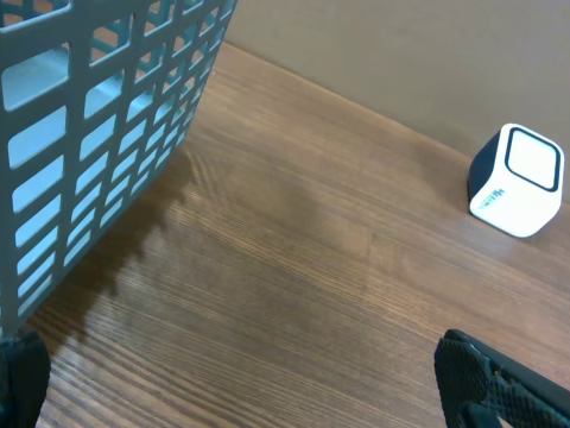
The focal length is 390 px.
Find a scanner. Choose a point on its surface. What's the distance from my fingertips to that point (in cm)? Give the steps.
Where the fingertips would meet: at (243, 351), depth: about 9.5 cm
Scanner: at (515, 182), depth: about 45.9 cm
Forward = object depth - fingertip depth = 45.9 - 9.5 = 36.4 cm
Right of the fingertips: about 32.3 cm
Down from the fingertips: about -7.3 cm
Distance = sqrt(forward^2 + right^2 + down^2) = sqrt(36.4^2 + 32.3^2 + (-7.3)^2) = 49.2 cm
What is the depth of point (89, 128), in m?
0.155
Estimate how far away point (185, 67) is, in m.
0.235
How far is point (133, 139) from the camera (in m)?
0.229
